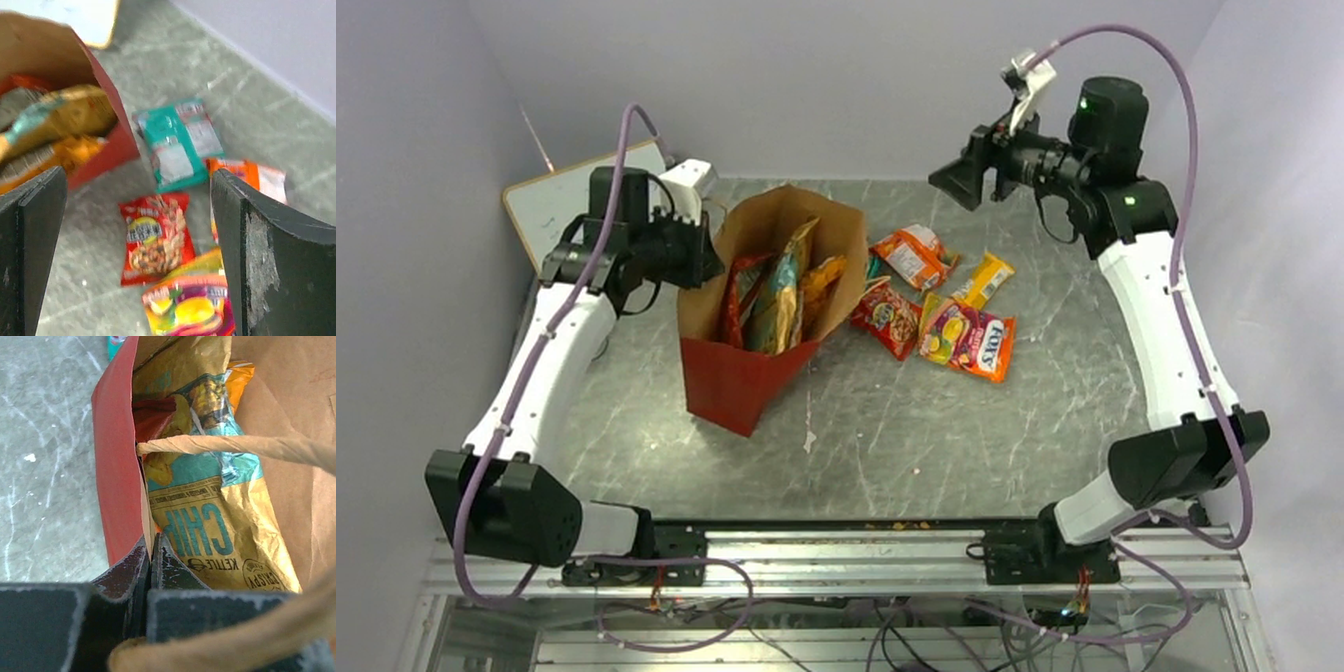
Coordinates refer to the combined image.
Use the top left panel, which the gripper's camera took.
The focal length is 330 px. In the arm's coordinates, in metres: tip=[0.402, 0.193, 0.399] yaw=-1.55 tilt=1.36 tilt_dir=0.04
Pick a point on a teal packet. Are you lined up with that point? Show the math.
Teal packet: at (174, 140)
Going straight down, the gripper lands at: (170, 260)
Error right in the picture ≈ 0.011 m
Error up in the picture ≈ 0.187 m
Picture right, in the arm's axes = (cos(yaw), sin(yaw)) = (cos(-1.55), sin(-1.55)) = (0.021, -1.000)
Picture up, in the arm's axes = (-sin(yaw), cos(yaw)) = (1.000, 0.021)
Move = error right × picture right + error up × picture up = 0.011 × (0.021, -1.000) + 0.187 × (1.000, 0.021) = (0.187, -0.007) m
New position = tip + move = (0.402, 0.193) + (0.187, -0.007) = (0.589, 0.186) m
Length of the move = √(0.187² + (-0.007)²) = 0.187 m
Lined up (within 0.02 m)? 0.187 ≥ 0.02, so no
